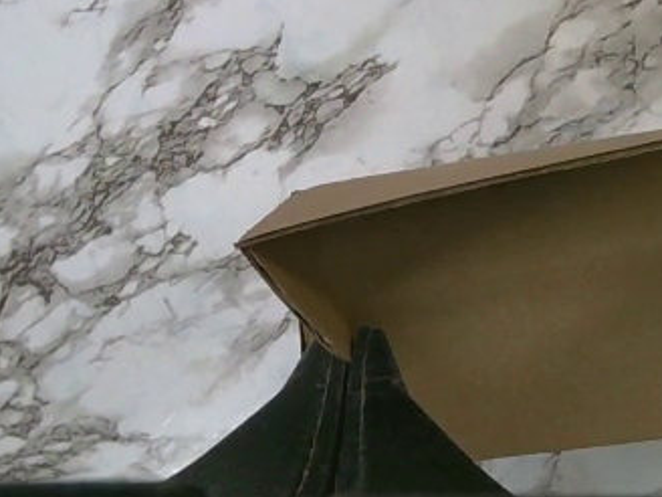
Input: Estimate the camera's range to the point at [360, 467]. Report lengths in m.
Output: 0.083 metres
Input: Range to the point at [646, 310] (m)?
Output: 0.154 metres
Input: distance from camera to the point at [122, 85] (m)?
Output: 0.388 metres
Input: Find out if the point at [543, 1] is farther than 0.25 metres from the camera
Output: yes
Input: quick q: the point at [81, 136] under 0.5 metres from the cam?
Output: yes
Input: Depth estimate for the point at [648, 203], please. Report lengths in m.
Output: 0.153 metres
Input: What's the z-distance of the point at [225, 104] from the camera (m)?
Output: 0.377 metres
